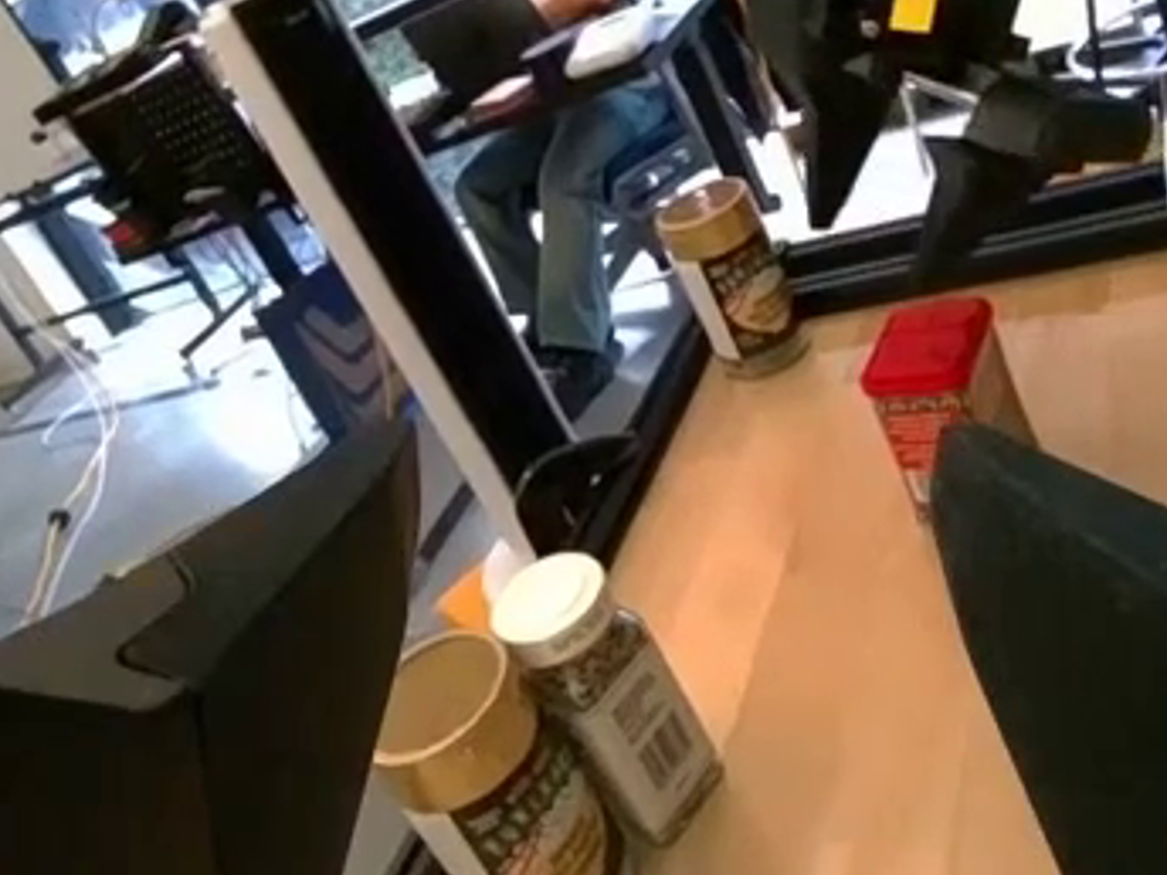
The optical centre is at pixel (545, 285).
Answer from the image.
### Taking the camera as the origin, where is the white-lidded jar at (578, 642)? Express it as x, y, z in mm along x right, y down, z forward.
(11, 124, 382)

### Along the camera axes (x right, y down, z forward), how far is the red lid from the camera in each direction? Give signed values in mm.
(163, 23, 464)

